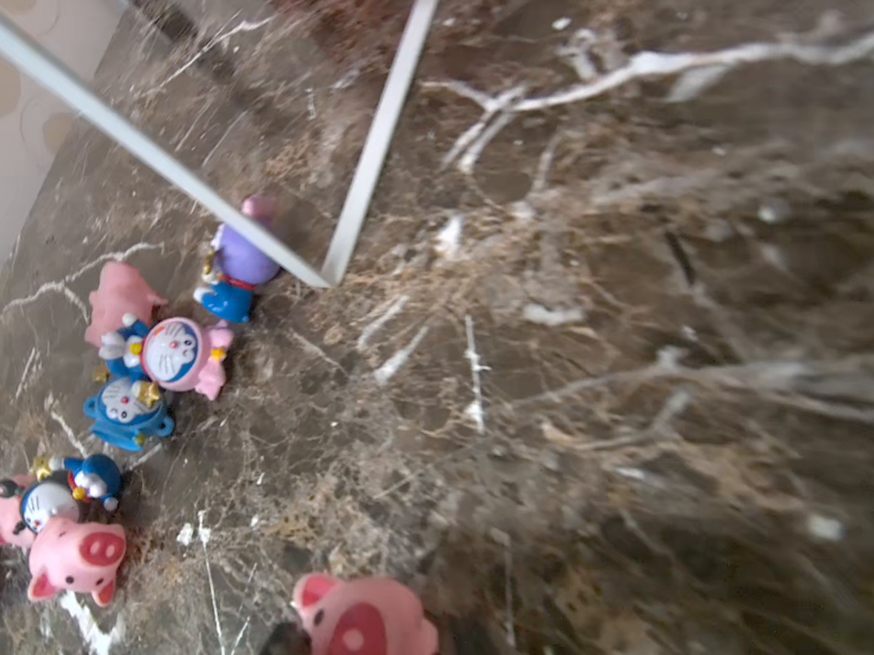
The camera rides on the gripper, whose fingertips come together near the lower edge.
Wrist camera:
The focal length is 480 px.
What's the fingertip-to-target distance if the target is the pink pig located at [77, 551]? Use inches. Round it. Approximately 6 inches.
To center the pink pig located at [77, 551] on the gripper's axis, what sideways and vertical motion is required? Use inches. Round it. Left: 5 inches / down: 2 inches.
